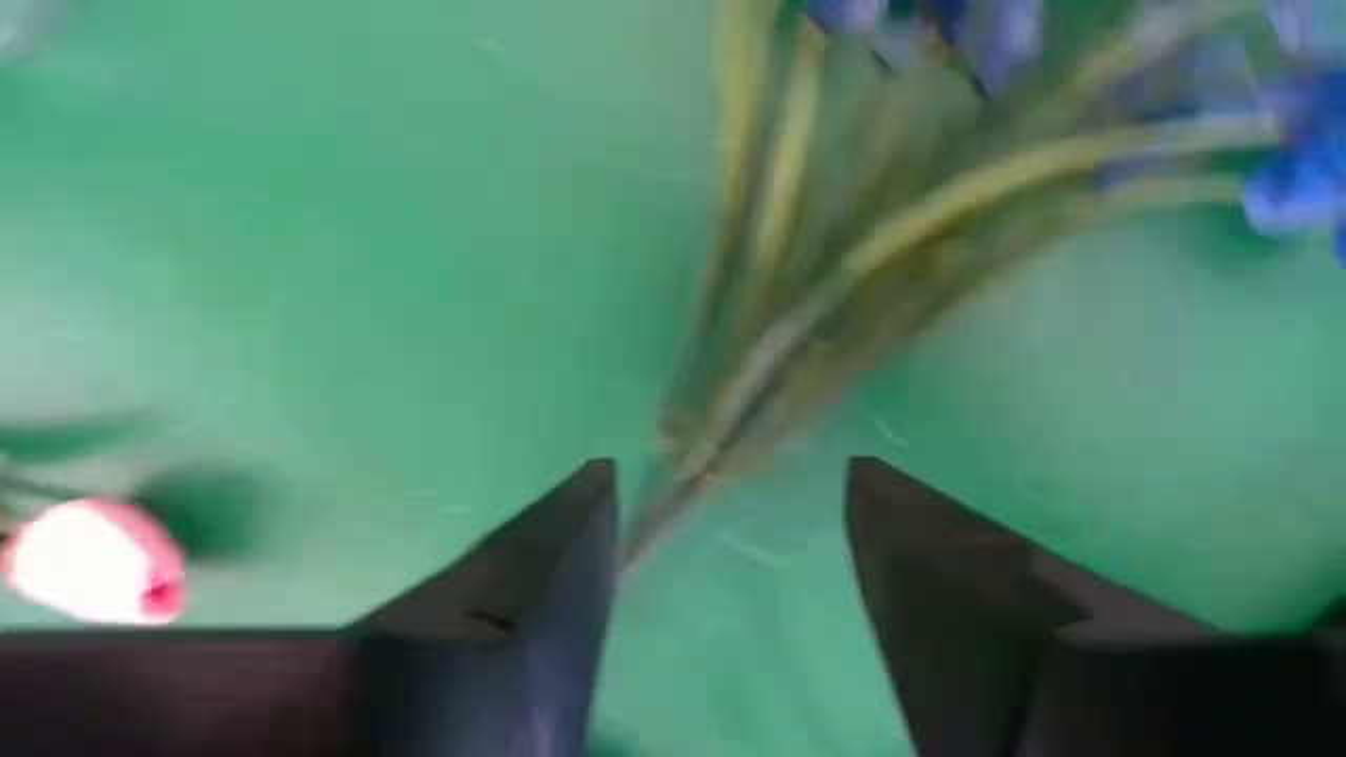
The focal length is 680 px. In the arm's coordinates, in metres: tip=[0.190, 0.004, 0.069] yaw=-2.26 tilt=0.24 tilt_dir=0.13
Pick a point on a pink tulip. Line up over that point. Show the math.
Pink tulip: at (91, 558)
Going straight down, the gripper lands at: (758, 392)
Gap right in the picture ≈ -0.184 m
Gap up in the picture ≈ -0.049 m
Picture right, in the arm's axes = (cos(yaw), sin(yaw)) = (cos(-2.26), sin(-2.26)) = (-0.636, -0.772)
Picture up, in the arm's axes = (-sin(yaw), cos(yaw)) = (0.772, -0.636)
Move = gap right × picture right + gap up × picture up = -0.184 × (-0.636, -0.772) + (-0.049) × (0.772, -0.636) = (0.079, 0.173) m
Goal = tip + move = (0.190, 0.004) + (0.079, 0.173) = (0.269, 0.177) m
Length of the move = √(0.079² + 0.173²) = 0.190 m
Lined up to begin with (within 0.02 m)? 0.190 ≥ 0.02, so no
